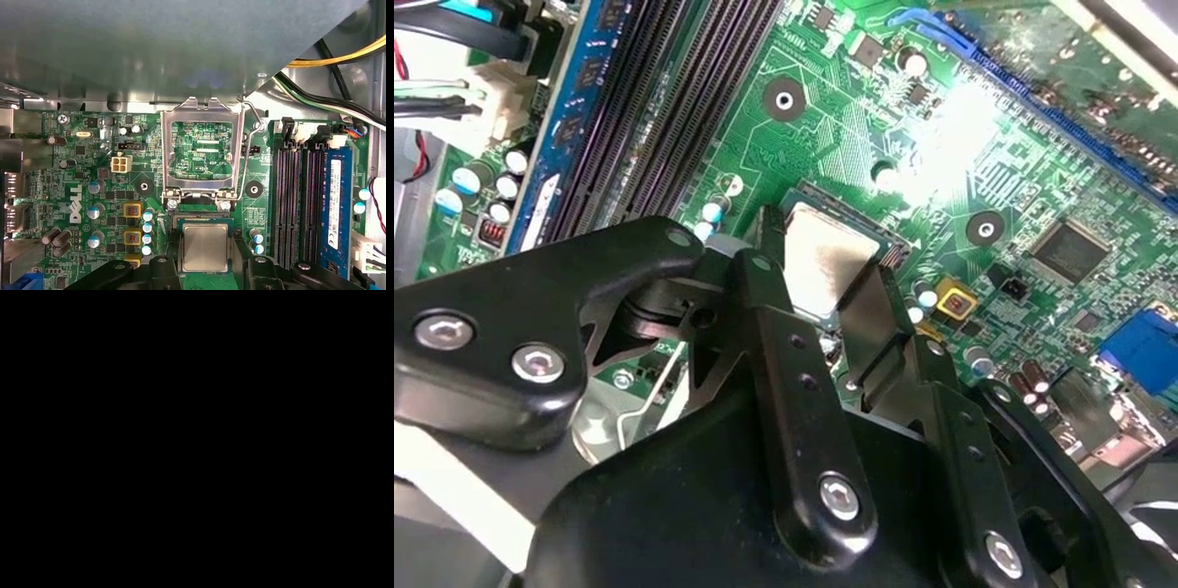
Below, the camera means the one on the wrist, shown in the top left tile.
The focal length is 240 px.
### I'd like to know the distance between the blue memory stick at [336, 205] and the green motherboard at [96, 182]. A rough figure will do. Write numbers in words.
Six inches

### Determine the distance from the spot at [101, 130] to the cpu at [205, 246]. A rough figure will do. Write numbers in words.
Four inches

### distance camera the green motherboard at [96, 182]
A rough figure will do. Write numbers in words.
Six inches

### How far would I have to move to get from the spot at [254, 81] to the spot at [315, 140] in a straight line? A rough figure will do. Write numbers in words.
Three inches

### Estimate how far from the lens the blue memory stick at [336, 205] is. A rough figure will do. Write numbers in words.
Six inches

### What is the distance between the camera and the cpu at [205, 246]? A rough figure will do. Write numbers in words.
Six inches

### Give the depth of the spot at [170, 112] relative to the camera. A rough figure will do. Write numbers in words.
Six inches

